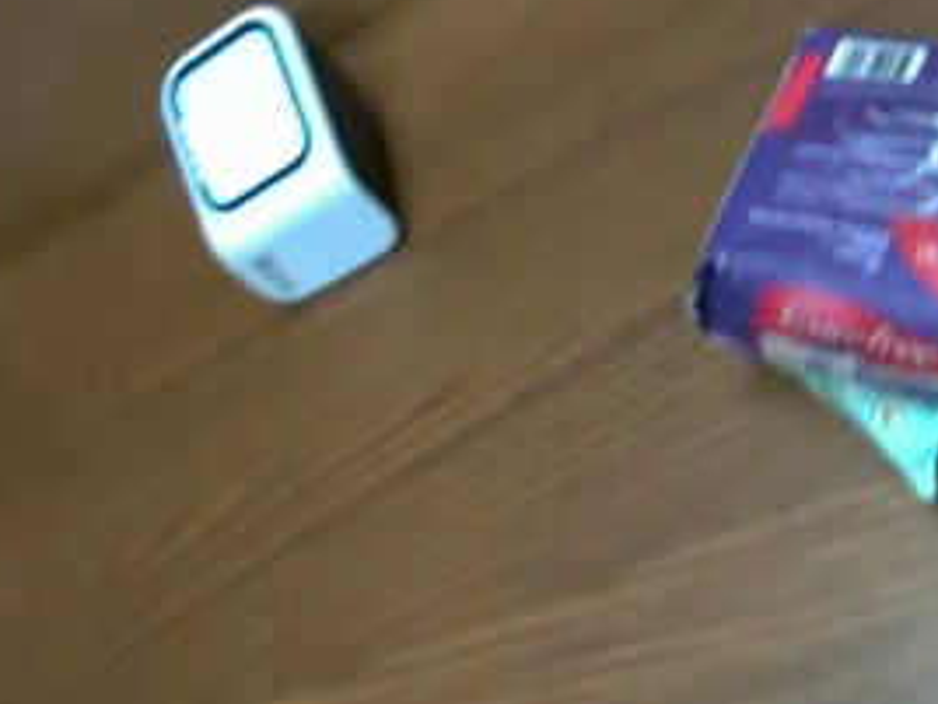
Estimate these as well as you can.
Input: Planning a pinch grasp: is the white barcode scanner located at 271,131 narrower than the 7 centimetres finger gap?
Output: Nope
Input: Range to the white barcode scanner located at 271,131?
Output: About 0.574 metres
